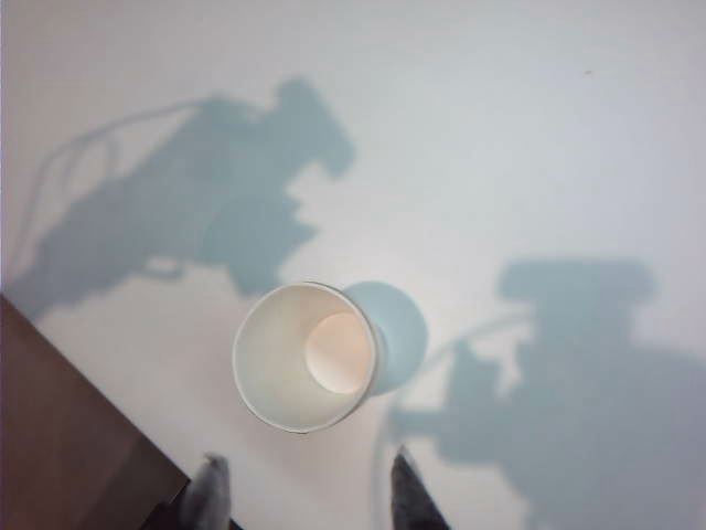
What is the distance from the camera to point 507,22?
36.1 centimetres

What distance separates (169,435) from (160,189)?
193mm

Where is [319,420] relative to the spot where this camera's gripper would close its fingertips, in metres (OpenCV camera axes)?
(-0.012, 0.043, 0.163)

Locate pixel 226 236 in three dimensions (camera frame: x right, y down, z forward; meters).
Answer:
(-0.103, -0.021, 0.390)

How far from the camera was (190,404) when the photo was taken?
1.238 feet

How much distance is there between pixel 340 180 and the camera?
1.229 ft

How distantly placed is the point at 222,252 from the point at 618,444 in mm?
301

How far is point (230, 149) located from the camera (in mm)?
401

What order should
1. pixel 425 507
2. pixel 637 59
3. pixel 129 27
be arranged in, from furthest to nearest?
1. pixel 129 27
2. pixel 637 59
3. pixel 425 507

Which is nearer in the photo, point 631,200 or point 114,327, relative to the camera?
point 631,200

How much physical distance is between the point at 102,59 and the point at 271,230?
231mm

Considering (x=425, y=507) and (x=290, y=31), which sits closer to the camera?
(x=425, y=507)

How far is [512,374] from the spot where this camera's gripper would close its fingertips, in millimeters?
258

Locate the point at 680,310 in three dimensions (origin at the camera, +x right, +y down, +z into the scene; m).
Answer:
(0.197, 0.029, 0.310)

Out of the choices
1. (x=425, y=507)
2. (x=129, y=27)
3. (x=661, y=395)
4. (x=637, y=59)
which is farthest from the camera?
(x=129, y=27)

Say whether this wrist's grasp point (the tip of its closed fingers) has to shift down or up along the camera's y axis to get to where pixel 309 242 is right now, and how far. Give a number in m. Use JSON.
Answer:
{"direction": "up", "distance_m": 0.053}

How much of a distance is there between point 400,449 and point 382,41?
0.974 feet

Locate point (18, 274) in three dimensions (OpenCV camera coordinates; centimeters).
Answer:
(-29.3, 0.9, 43.2)

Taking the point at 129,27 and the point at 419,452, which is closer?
the point at 419,452

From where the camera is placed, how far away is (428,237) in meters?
0.353

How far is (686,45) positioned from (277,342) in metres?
0.327

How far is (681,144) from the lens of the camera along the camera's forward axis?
32.3 centimetres

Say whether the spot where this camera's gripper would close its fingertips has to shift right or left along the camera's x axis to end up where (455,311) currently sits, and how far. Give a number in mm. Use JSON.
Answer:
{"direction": "right", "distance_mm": 74}

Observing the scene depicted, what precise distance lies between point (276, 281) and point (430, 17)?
0.747 ft

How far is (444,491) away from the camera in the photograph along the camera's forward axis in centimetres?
32.7

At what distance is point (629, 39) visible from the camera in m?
0.339

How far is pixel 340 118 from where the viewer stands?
0.382 meters
